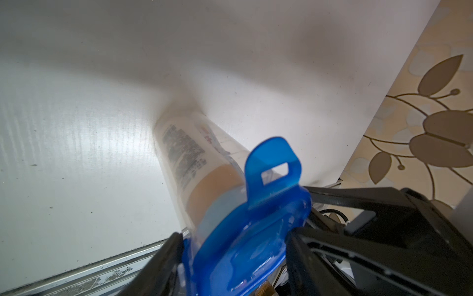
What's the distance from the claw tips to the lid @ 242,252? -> About 1.7 cm from the lid @ 242,252.
